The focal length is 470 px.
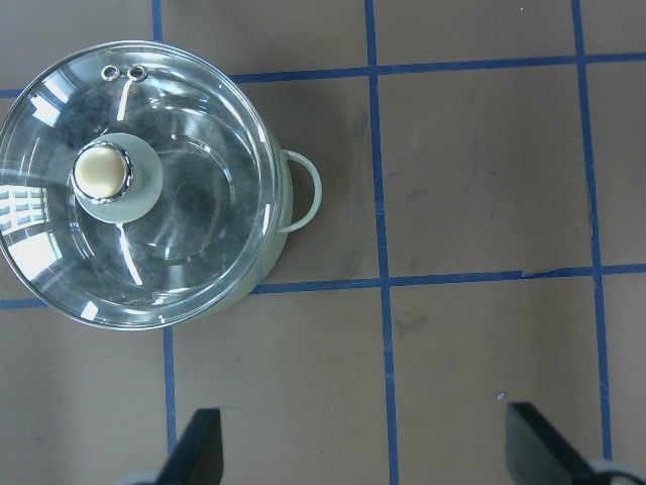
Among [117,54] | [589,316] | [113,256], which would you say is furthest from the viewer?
[589,316]

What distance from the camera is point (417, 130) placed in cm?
51.5

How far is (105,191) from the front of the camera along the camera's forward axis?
317 mm

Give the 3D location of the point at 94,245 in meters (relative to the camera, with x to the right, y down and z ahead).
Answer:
(-0.217, 0.005, 0.431)

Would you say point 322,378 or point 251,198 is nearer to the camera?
point 251,198

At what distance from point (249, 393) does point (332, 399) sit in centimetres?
9.1

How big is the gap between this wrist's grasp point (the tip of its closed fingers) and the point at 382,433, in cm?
38.5

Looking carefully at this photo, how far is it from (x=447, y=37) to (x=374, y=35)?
3.17 inches

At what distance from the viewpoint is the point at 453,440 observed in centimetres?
50.9

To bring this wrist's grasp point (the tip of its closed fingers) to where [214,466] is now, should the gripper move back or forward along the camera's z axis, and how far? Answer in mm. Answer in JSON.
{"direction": "back", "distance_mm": 24}

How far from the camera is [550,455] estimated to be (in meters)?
0.116

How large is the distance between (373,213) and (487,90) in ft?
0.607

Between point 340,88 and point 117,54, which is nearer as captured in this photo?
point 117,54

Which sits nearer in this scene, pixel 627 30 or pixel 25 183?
pixel 25 183

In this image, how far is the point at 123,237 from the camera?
438 millimetres

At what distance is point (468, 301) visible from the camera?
0.511m

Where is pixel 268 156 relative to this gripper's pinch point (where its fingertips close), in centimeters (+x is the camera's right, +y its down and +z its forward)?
(-6.1, -12.9, 22.8)

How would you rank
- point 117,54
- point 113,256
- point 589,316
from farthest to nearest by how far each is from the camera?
point 589,316, point 113,256, point 117,54

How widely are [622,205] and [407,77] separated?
0.275m

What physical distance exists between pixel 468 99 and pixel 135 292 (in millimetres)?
399

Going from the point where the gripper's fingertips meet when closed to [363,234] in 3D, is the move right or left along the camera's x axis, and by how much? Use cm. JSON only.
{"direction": "right", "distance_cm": 2.7}

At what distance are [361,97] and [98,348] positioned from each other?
1.320 ft

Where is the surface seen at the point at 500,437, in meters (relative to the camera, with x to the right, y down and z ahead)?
(0.187, 0.216, 0.508)

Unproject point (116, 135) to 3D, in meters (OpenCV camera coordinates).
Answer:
(-0.155, -0.076, 0.340)

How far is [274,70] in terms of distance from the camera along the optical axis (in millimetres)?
518

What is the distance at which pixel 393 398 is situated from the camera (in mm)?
511

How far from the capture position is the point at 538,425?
12.8 centimetres
